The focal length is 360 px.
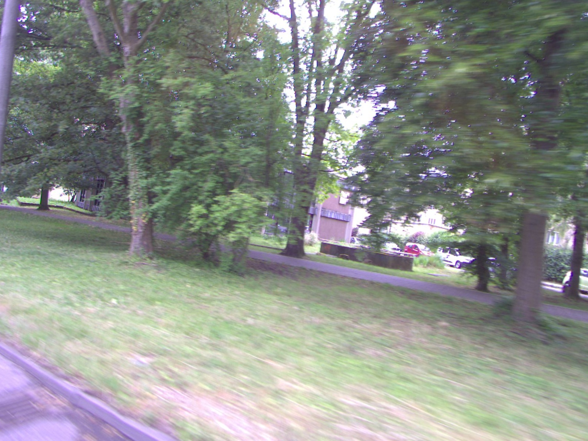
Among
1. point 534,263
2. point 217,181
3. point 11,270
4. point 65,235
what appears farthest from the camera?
point 65,235

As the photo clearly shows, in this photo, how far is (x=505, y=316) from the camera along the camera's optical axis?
7.14 metres

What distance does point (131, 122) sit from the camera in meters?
9.10

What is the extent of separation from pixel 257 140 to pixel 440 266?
18497 millimetres

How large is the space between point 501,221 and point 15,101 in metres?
11.4

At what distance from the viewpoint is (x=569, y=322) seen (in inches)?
322

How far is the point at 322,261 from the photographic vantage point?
16.9 m

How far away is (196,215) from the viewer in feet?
25.7

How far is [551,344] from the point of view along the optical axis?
6.16 m

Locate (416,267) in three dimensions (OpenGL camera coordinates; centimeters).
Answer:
(787, -291, -2318)

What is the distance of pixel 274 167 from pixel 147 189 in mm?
3435

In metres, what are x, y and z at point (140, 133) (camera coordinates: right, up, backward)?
(-3.92, 2.14, -9.30)

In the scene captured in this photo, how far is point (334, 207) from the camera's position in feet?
122

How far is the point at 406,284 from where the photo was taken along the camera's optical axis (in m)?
11.7

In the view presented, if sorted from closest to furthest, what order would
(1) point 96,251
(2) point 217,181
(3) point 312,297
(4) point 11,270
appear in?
(4) point 11,270 → (3) point 312,297 → (2) point 217,181 → (1) point 96,251

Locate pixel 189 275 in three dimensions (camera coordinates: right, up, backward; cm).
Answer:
(-251, -128, -864)

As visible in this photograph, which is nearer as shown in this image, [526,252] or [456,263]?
[526,252]

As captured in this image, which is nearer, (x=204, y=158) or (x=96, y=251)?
(x=204, y=158)

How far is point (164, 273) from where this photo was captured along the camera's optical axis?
841 centimetres

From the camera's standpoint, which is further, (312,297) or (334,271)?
(334,271)

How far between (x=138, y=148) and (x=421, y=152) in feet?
23.4

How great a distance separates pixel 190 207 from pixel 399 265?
1438 centimetres

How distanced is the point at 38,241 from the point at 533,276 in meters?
13.2
